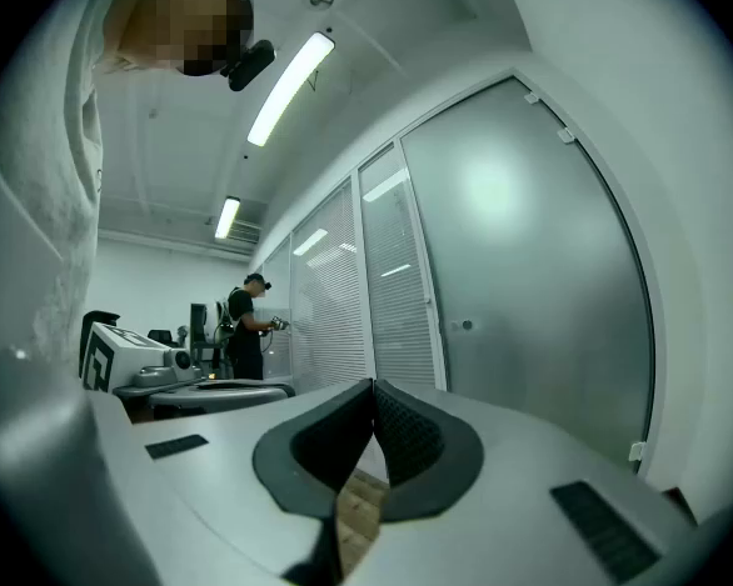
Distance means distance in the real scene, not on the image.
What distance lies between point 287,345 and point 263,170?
2.853 metres

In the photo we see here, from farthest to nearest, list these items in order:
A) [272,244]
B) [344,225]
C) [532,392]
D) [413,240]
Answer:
[272,244], [344,225], [413,240], [532,392]

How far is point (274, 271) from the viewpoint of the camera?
2580 millimetres

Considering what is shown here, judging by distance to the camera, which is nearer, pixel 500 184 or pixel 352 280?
pixel 500 184

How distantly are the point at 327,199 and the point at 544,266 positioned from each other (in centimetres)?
175.2

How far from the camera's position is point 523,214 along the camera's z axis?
59.2cm

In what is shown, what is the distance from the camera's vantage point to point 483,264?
2.349ft

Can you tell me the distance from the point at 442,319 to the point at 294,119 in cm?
293.0

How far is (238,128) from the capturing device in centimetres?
171.9

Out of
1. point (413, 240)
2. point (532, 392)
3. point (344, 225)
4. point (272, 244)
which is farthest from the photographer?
point (272, 244)

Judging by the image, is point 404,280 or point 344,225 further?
point 344,225

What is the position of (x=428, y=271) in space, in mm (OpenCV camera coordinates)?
(301, -102, 887)

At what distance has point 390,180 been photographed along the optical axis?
111.6cm

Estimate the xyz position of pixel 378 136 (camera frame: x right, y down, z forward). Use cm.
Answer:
(9.0, -124.2, 122.9)

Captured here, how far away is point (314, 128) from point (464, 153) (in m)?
2.351

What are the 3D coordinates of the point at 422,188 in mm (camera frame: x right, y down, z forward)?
(313, -590, 948)

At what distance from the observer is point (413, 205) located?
38.46 inches

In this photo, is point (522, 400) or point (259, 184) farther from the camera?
point (259, 184)

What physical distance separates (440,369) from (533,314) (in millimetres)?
459

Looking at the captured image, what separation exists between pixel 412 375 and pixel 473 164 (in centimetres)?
111.4

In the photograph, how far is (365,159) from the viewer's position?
128.1cm

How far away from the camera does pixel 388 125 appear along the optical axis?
3.791 feet

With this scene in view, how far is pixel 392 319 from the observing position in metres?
1.043
